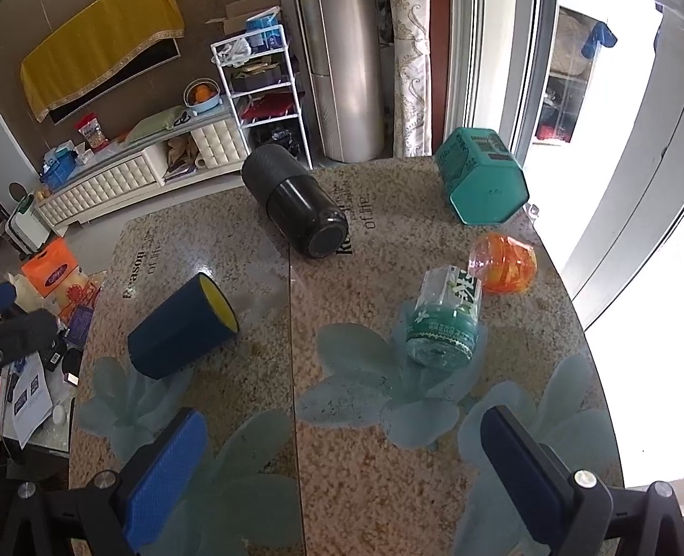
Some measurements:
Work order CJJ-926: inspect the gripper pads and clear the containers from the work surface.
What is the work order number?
The work order number is CJJ-926.
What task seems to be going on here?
Picking up or sorting containers
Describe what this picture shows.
A robot gripper reaches over a speckled table with flower patterns, where several cups, bottles and containers are lying on their sides in a home.
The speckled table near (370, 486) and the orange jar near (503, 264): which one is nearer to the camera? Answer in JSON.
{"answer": "speckled table"}
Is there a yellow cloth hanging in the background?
Yes, at the upper left
